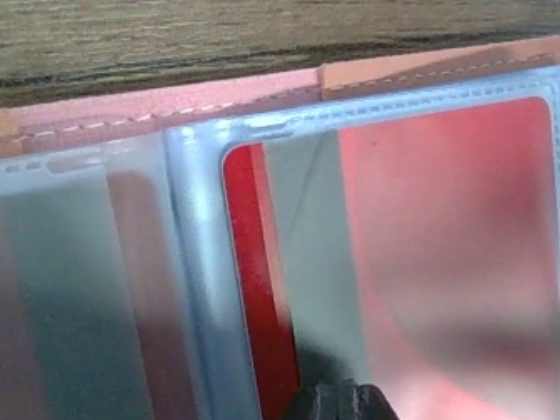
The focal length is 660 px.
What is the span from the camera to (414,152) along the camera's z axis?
0.10m

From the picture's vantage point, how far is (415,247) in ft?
0.33

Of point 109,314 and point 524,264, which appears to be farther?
point 524,264

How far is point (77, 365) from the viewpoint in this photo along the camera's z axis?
0.267ft

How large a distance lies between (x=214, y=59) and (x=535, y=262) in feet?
0.21

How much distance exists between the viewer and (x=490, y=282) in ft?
0.35

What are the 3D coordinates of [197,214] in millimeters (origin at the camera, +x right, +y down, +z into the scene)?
(-11, 1, 87)

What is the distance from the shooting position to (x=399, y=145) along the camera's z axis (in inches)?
3.83

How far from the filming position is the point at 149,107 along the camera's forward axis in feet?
0.28

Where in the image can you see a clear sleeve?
[460,265]

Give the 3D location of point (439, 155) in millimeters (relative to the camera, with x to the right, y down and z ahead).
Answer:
(25, -8, 100)

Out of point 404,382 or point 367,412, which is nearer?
point 367,412

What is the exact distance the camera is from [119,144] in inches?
3.24

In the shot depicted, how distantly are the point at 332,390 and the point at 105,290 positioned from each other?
0.109ft

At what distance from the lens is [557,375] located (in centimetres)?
11.5

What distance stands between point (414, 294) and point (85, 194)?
0.05m

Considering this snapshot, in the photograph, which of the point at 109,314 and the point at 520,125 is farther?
the point at 520,125
